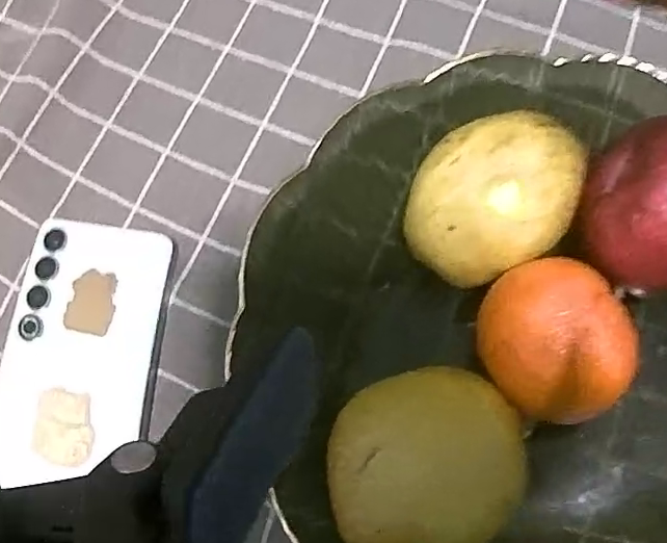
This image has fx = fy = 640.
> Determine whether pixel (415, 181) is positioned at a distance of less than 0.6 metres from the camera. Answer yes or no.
Yes.
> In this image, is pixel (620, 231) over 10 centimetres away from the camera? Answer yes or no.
Yes.
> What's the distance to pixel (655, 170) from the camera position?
Looks like 20.7 centimetres.
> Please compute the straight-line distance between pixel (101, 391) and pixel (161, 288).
I get 5.3 centimetres.
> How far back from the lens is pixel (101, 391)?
The camera is 25.7 centimetres from pixel (101, 391).
